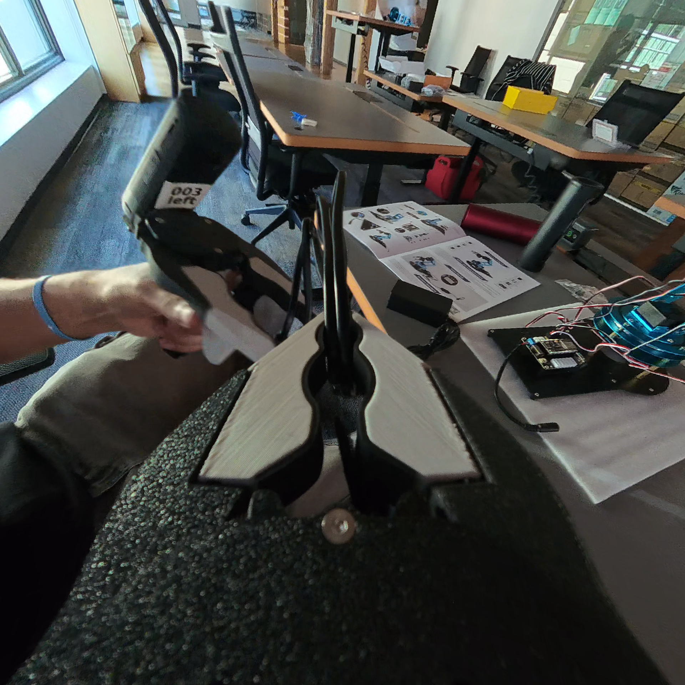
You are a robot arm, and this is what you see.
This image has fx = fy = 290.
Please compute the straight-line distance between the desk located at (611,556) and the open instruction booklet located at (437,252).
1: 171 cm 2: 55 cm 3: 31 cm 4: 97 cm
2
How far off is the black power brick located at (419,305) from whoever took this picture?
1: 47 cm 2: 28 cm
1
16 cm — is the desk located at (611,556) closer than that to the camera?
1: Yes 2: No
2
Measure the circuit board located at (552,350) to the black power brick located at (419,305), straight line.
1: 20 cm 2: 35 cm
1
